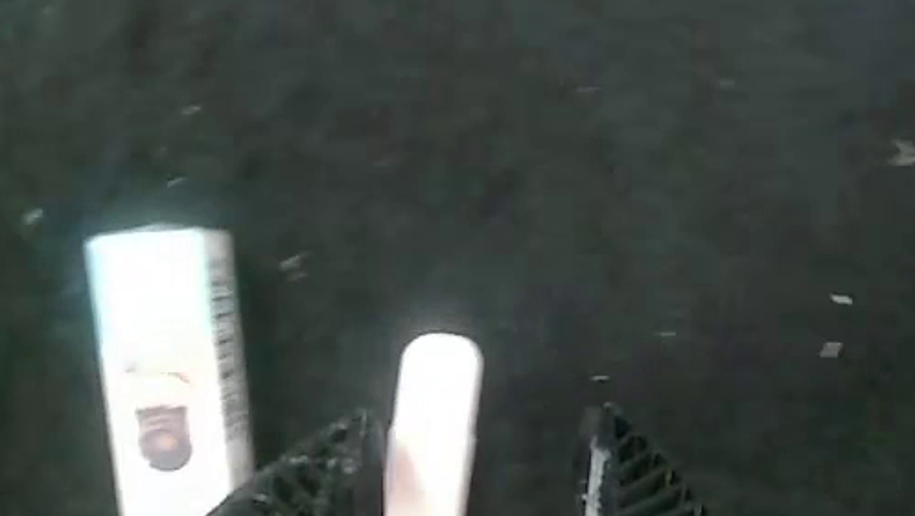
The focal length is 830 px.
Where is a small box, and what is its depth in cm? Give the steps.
Pixel: (170, 378)
Opposite edges: (105, 405), (245, 387)
Apparent size = sqrt((245 - 105)^2 + (405 - 387)^2) = 141 px
Actual size ≈ 2.0 cm
Depth = focal length * actual size / apparent size = 830 * 2.0 / 141 = 11.8 cm
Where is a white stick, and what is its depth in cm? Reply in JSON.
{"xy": [426, 456], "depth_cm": 12.8}
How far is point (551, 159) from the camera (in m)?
0.135
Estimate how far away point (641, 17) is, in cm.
13.2
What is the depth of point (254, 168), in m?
0.136
